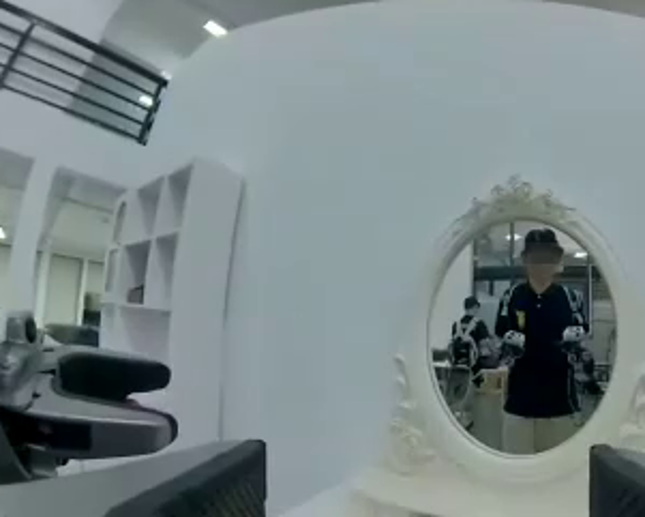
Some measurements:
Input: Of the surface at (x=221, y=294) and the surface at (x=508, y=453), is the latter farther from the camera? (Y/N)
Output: N.
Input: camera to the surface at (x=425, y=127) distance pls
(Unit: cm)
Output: 95.4 centimeters.
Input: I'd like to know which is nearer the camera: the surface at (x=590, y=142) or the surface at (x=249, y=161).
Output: The surface at (x=590, y=142).
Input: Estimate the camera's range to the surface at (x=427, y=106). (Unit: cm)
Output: 96.6 centimeters.
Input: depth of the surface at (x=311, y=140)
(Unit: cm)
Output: 131.6 centimeters.
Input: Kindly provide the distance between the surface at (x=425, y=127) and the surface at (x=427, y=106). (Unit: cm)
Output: 8.3 centimeters.
